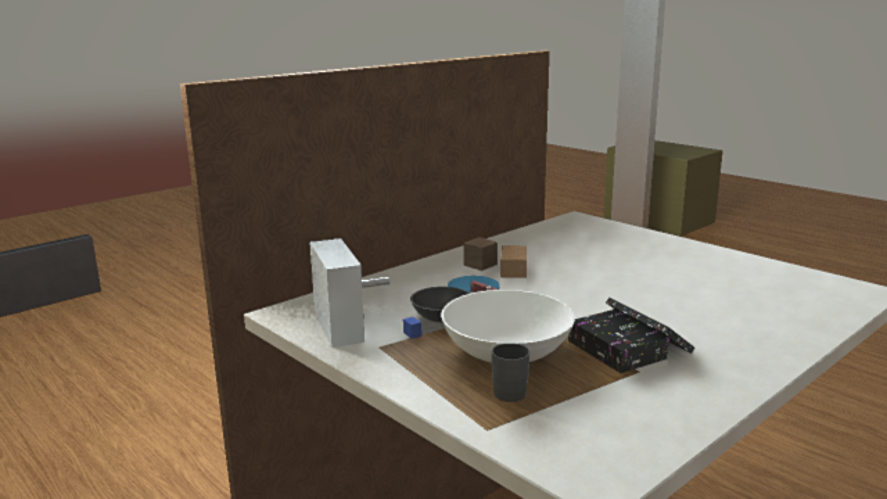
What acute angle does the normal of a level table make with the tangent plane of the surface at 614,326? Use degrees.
90°
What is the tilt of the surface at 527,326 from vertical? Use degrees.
53°
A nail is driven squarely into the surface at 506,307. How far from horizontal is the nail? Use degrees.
32°
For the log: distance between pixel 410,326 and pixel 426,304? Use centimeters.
11 cm
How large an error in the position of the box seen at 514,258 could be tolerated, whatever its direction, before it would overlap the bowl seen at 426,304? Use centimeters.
16 cm
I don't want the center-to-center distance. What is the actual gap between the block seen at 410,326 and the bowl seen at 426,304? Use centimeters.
2 cm
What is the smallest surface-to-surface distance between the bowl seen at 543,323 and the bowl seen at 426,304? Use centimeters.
2 cm
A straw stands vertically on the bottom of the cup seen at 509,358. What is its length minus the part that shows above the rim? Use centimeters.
6 cm
